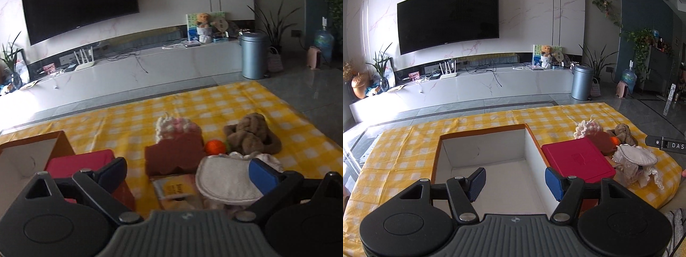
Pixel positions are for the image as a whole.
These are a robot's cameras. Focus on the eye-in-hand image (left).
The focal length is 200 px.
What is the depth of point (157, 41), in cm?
183.7
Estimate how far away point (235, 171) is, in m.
0.262
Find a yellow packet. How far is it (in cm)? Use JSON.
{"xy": [176, 188], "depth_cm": 29.8}
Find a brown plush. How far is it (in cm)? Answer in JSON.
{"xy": [252, 135], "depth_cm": 36.6}
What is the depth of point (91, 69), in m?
1.588
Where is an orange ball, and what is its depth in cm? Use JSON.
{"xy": [214, 147], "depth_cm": 34.8}
